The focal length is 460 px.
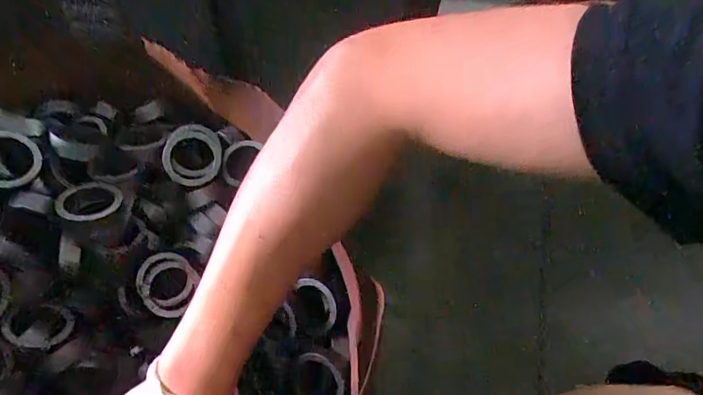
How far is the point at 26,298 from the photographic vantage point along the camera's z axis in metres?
0.381

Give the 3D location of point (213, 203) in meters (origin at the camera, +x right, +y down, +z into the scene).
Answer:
(-0.138, 0.006, 0.456)

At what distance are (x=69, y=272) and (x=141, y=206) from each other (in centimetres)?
8.5

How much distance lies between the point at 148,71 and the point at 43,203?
0.595 ft

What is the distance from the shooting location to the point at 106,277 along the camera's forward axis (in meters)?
0.425

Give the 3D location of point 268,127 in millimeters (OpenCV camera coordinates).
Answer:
(-86, -72, 472)

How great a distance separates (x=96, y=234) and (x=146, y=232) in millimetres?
44

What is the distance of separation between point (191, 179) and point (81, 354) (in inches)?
7.16

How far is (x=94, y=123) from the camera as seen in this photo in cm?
47.5

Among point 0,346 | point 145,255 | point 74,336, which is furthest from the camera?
point 145,255

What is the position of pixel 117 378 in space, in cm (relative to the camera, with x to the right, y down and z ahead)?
(-21.5, 16.6, 41.8)

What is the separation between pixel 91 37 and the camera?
502 millimetres

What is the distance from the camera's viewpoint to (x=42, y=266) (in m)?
0.391

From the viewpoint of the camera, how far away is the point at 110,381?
414 mm

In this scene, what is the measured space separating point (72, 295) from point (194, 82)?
0.235 m

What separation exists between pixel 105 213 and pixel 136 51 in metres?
0.192

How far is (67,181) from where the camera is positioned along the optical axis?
0.420m

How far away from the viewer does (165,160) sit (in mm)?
435

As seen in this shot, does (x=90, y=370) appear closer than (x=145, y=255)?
Yes

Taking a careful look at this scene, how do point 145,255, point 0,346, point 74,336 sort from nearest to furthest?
point 0,346, point 74,336, point 145,255

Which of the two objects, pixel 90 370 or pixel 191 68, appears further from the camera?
pixel 191 68

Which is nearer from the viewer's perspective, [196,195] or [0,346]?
[0,346]

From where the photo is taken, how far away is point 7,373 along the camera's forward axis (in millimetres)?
362
